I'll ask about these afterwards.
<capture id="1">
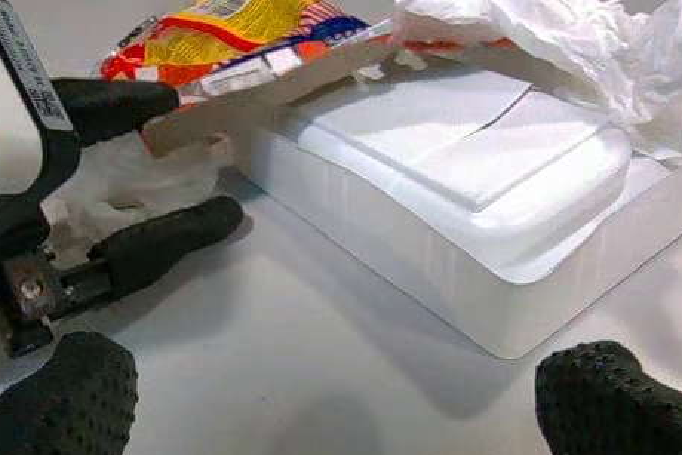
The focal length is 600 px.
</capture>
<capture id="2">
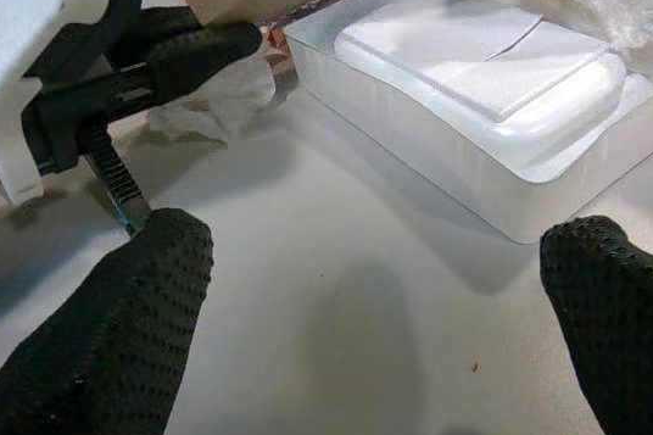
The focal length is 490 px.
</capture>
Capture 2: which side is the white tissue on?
left
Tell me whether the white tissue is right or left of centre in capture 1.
right
